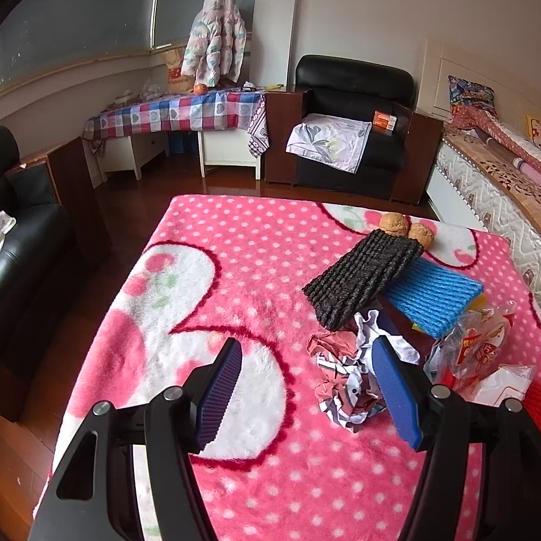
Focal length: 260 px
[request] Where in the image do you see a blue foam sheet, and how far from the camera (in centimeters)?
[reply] (x=434, y=296), 18 cm
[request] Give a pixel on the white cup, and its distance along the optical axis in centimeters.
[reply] can't see any white cup
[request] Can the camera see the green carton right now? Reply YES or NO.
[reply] NO
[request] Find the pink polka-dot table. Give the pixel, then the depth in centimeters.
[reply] (x=234, y=250), 28 cm
